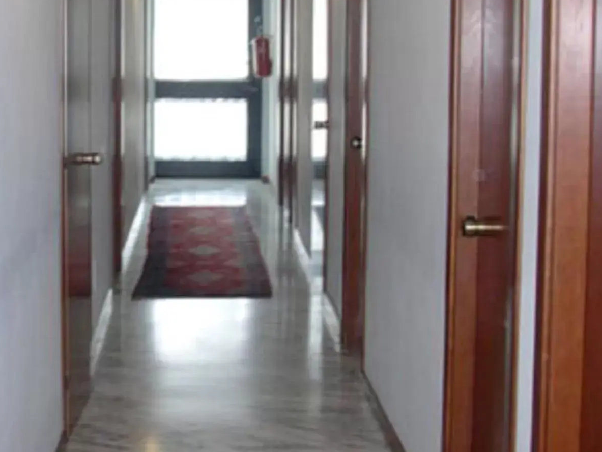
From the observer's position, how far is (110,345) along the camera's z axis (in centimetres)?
606

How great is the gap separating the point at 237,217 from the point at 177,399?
17.3 ft

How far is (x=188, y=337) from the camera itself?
248 inches

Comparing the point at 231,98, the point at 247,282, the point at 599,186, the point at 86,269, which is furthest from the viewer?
the point at 231,98

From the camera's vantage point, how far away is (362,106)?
565cm

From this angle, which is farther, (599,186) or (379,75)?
(379,75)

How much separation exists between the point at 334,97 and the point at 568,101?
421 centimetres

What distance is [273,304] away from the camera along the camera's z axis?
712cm

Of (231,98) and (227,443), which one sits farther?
(231,98)

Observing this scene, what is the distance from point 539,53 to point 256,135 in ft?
34.8

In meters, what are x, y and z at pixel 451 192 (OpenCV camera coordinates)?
(0.43, -0.10, 3.52)

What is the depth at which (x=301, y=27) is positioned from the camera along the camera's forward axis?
9.05 meters

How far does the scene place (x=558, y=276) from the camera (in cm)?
264

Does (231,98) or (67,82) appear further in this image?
(231,98)

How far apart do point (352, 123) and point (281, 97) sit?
467cm

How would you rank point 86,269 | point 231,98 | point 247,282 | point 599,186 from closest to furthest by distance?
point 599,186 < point 86,269 < point 247,282 < point 231,98

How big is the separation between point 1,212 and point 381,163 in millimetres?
2049

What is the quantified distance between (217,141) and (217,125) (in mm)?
182

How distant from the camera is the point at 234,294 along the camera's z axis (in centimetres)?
737

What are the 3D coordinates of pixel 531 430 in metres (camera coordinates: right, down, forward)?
(0.51, 0.45, 2.75)

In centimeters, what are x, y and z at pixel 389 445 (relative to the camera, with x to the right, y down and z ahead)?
(33, 82, 464)

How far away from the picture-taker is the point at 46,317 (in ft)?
13.4

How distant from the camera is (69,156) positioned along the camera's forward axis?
456cm
